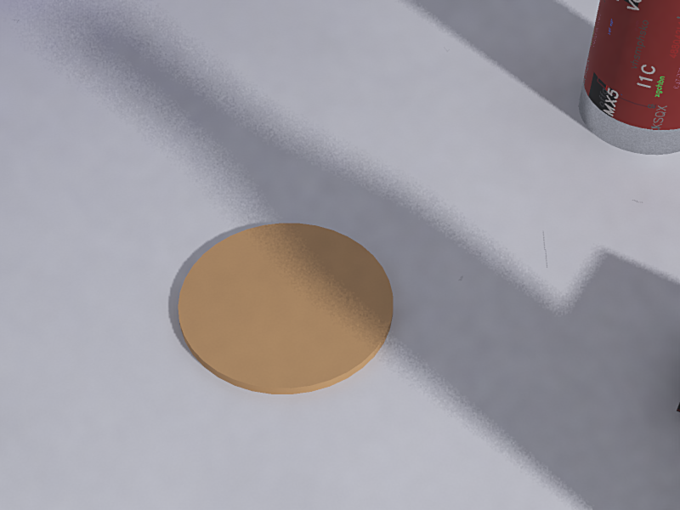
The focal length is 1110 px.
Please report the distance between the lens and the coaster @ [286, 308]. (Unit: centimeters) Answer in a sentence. That's 44.1cm.
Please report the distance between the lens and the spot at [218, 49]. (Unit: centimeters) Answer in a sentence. That's 55.9cm.
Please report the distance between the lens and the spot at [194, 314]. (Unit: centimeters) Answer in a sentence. That's 43.9cm.
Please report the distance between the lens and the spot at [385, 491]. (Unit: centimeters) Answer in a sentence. That's 39.0cm.
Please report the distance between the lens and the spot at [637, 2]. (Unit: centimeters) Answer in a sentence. That's 45.8cm.
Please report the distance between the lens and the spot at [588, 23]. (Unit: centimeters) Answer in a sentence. That's 57.5cm.
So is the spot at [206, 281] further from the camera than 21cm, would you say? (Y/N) Y
